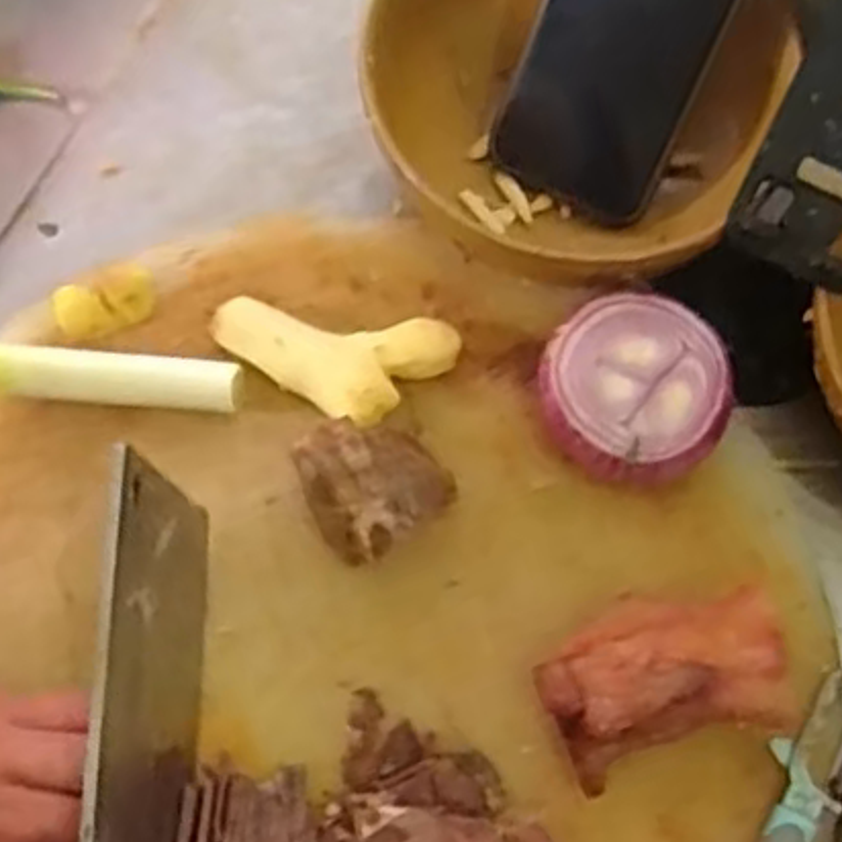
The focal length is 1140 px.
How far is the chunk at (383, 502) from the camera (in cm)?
47.4
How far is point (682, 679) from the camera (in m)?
0.446
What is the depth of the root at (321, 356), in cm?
49.1
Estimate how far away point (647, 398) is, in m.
0.471
